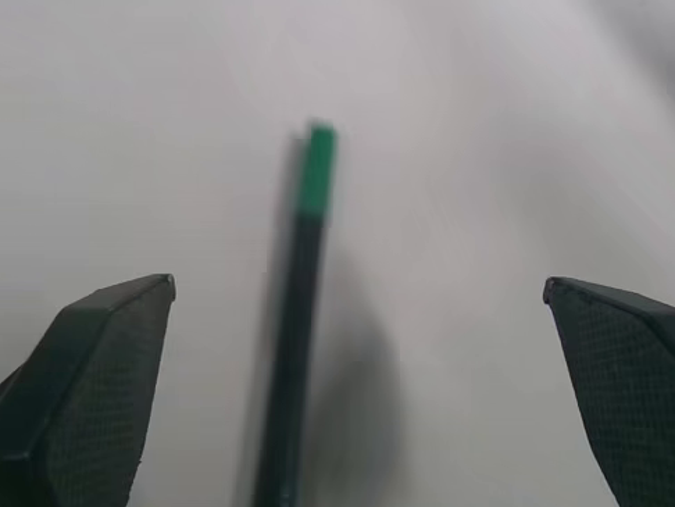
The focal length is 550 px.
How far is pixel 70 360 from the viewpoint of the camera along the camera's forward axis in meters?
0.06

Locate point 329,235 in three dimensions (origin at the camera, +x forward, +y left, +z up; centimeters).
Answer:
(15.1, 0.2, 0.5)

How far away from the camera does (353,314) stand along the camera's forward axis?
140 mm

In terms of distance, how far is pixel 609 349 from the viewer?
0.08m

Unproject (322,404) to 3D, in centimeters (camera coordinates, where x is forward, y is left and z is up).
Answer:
(12.7, 0.3, -3.5)

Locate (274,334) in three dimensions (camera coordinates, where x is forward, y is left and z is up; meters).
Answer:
(0.135, 0.016, -0.020)

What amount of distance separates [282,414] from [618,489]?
0.07m

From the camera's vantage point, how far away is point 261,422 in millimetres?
124

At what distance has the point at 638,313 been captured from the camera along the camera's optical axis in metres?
0.08

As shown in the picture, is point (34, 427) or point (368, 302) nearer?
point (34, 427)

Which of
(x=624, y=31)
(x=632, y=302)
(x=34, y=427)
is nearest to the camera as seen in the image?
(x=34, y=427)

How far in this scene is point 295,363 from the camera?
0.13 m

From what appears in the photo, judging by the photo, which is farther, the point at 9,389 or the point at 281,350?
the point at 281,350

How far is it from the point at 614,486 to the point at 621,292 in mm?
30

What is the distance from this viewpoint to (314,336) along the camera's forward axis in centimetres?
13.5

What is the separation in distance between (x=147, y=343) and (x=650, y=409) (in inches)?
2.87

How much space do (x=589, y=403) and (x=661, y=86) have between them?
0.531 feet

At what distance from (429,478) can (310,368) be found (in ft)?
0.12

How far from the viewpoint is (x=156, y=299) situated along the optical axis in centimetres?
9.1

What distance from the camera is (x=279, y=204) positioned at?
0.509ft

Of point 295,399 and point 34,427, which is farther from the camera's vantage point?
point 295,399

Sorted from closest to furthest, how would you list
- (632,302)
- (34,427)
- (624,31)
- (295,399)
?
(34,427) < (632,302) < (295,399) < (624,31)

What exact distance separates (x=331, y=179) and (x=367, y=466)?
78 millimetres
